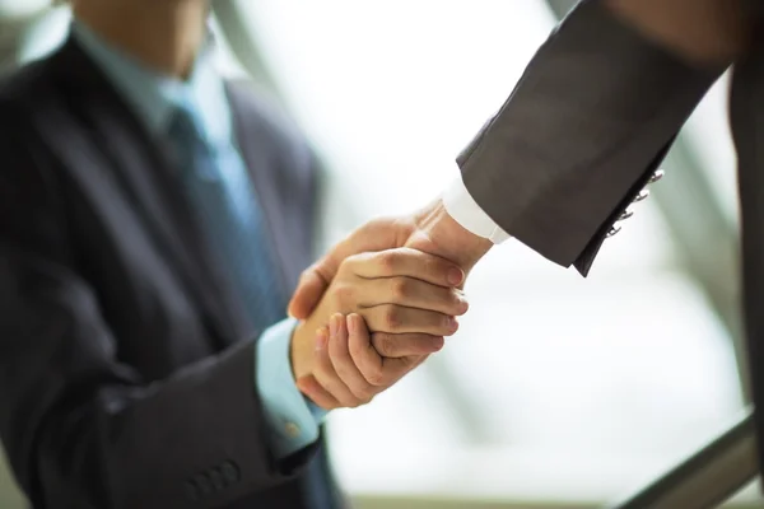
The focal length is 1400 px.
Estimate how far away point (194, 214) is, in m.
1.449
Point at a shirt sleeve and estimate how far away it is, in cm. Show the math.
Location: (284, 393)
Endpoints: (270, 327), (296, 451)
Size in pixels = sqrt((296 - 270)**2 + (451 - 327)**2) = 127 px
True size ~ 11.1 cm
Depth = focal length * true size / size in pixels = 1400 * 11.1 / 127 = 122.4 cm
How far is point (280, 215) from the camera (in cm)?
155.4
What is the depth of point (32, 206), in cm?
135.0
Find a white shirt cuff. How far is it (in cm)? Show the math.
Location: (471, 213)
Endpoints: (447, 188), (501, 242)
Size in pixels = sqrt((501 - 447)**2 + (242 - 188)**2) = 76 px
True size ~ 5.9 cm
Depth = focal length * true size / size in pixels = 1400 * 5.9 / 76 = 108.7 cm
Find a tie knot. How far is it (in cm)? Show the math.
Location: (189, 129)
Endpoints: (176, 107), (205, 150)
Size in pixels = sqrt((205 - 176)**2 + (150 - 107)**2) = 52 px
True size ~ 5.6 cm
Depth = focal length * true size / size in pixels = 1400 * 5.6 / 52 = 150.8 cm
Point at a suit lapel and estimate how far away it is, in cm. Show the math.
Location: (153, 192)
Endpoints: (66, 45), (237, 337)
Size in pixels = sqrt((237 - 66)**2 + (337 - 45)**2) = 338 px
True size ~ 34.8 cm
Depth = focal length * true size / size in pixels = 1400 * 34.8 / 338 = 144.1 cm
